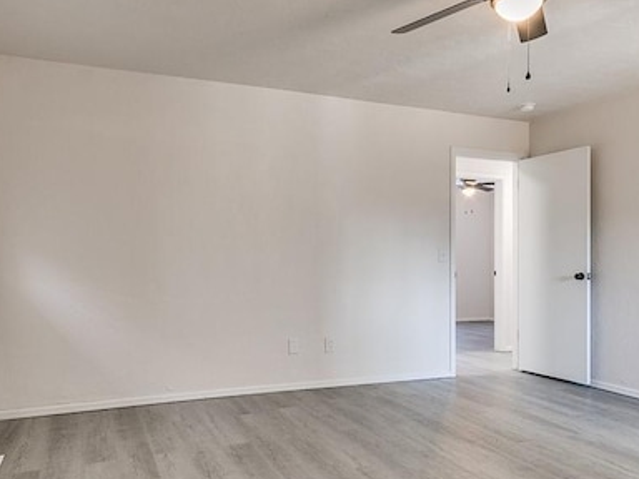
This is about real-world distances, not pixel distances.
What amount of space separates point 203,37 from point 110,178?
4.37 ft

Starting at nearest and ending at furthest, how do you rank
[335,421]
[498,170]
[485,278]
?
[335,421] → [498,170] → [485,278]

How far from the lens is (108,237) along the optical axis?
4.22 metres

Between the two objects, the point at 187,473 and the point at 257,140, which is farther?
the point at 257,140

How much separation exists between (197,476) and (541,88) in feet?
12.5

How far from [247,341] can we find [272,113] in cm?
189

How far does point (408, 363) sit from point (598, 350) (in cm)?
164

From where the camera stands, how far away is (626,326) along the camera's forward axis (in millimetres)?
4578

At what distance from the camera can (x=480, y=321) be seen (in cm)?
998

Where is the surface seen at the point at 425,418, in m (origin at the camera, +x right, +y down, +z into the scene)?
(0.74, 1.25, 3.94)

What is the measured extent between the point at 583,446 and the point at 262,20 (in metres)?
3.15

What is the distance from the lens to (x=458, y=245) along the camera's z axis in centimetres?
1020

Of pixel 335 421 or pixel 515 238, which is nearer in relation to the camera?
pixel 335 421

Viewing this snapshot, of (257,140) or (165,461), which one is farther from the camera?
(257,140)

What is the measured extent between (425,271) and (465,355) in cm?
176

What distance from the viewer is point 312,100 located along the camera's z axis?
16.0 ft

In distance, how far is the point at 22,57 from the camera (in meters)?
4.02

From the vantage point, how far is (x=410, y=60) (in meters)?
3.91

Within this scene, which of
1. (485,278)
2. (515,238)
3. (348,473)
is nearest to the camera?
(348,473)

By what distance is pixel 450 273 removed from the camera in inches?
212

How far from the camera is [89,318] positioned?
416cm

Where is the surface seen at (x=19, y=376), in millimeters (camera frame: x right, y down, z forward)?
(-2074, 949, 3983)

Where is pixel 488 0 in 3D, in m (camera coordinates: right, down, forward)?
(0.79, -1.12, 2.62)
